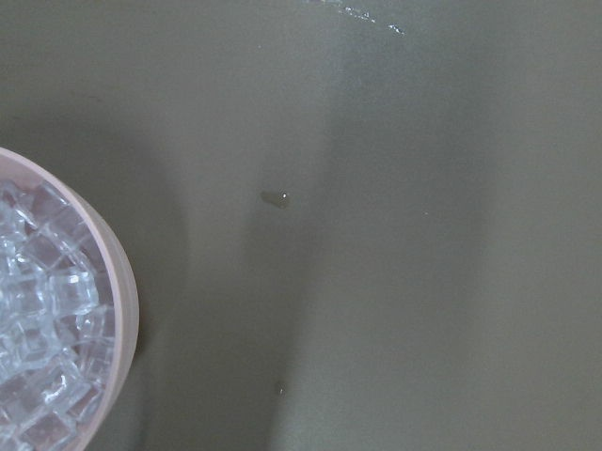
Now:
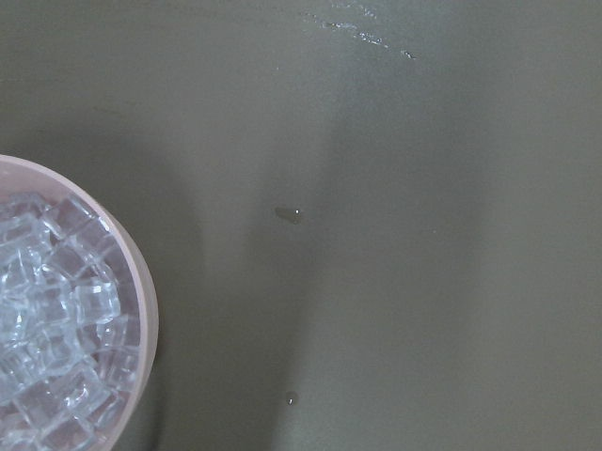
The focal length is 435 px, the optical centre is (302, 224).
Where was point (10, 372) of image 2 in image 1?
out of view
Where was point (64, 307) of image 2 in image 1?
[40, 298]
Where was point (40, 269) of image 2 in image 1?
[15, 259]
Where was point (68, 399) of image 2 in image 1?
[45, 393]
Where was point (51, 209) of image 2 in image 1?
[25, 197]
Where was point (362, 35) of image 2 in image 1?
[348, 10]
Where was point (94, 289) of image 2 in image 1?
[71, 279]
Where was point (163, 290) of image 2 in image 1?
[146, 280]
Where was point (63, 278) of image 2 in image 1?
[39, 269]
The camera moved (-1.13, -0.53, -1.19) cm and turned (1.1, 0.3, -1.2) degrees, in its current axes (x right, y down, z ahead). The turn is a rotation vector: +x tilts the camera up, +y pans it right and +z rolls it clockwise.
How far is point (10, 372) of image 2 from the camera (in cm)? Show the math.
Same point in image 1: out of view, so can't triangulate
Estimated depth ~ 26.0 cm
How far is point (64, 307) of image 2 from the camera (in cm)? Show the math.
Same point in image 1: (40, 298)
Lens distortion: small
Corrected for the turn = (40, 298) rotated by (-1.1, -0.3, 1.2) degrees = (34, 301)
Shift in x = 34 - 64 = -30 px
Pixels from centre = 34 - 302 = -268 px
Depth = (focal length * move right - pixels from centre * move ahead) / shift = (435 * (-1.13) - (-268) * (-1.19)) / (-30) = (-491.55 - 318.92) / (-30) = -810.47 / (-30) = 27.0 cm
